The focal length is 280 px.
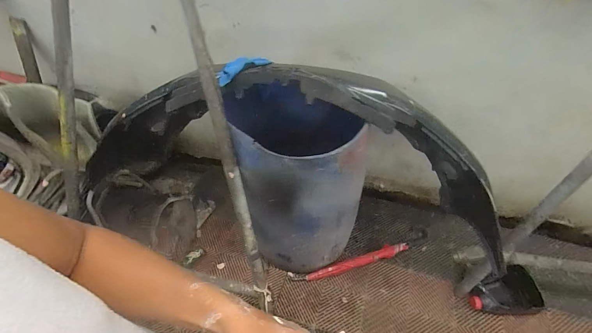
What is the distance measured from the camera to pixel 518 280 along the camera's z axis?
52.13 inches

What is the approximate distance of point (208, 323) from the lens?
347 millimetres

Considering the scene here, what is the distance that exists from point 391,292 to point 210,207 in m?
1.13

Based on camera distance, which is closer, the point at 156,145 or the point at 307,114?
the point at 307,114

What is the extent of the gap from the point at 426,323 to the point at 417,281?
0.617 feet

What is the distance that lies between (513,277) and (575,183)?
2.064ft

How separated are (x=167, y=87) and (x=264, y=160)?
57.7 cm

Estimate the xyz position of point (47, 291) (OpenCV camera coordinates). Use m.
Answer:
(-0.193, 0.097, 0.220)

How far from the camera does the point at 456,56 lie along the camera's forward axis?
1.23m

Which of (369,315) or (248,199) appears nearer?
(248,199)

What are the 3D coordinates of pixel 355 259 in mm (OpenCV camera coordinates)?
(315, 487, 1491)

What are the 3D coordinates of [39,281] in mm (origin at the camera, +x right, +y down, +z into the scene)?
(-198, 89, 218)

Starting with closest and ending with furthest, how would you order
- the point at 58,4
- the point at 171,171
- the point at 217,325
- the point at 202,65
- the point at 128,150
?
the point at 217,325
the point at 202,65
the point at 58,4
the point at 128,150
the point at 171,171

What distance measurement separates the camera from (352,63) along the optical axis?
4.336 feet

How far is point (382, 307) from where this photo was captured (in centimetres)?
136.1

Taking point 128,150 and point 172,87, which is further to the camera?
point 128,150

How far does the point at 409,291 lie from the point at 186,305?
4.356 ft

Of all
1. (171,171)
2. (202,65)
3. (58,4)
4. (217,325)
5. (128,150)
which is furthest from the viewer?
(171,171)

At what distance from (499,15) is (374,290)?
1290 millimetres

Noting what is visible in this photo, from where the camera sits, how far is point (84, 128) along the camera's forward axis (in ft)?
4.56

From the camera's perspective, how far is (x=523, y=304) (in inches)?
50.37

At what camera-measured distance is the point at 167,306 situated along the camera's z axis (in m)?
0.35

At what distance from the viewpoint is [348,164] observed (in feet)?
3.03
